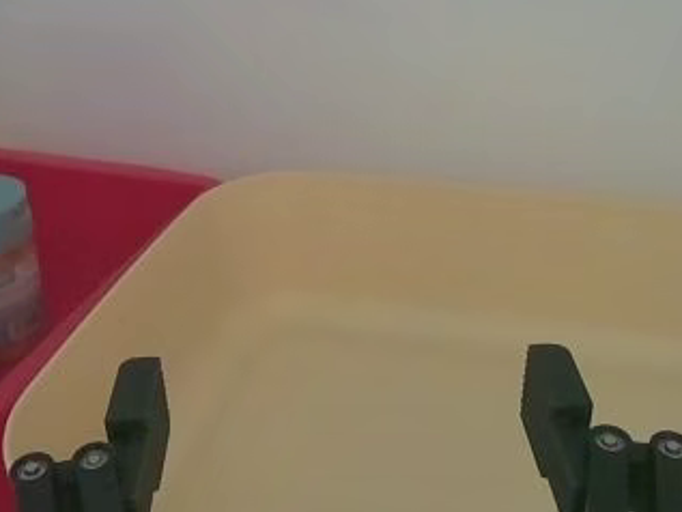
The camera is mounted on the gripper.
The cream tub at [347, 405] lies at roughly 15.3 inches from the camera.
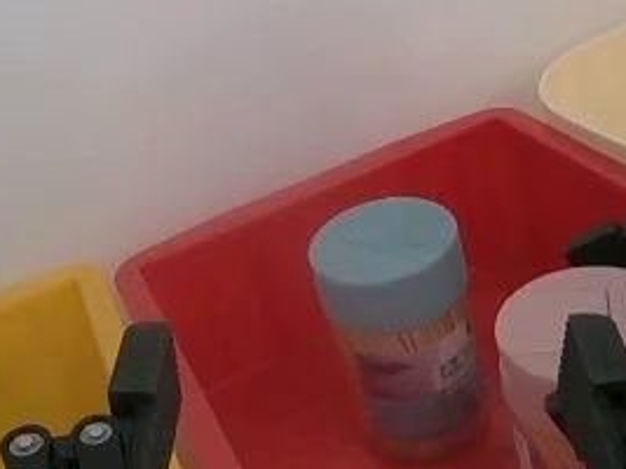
Point [266, 167] lies at roughly 16.3 inches from the camera.
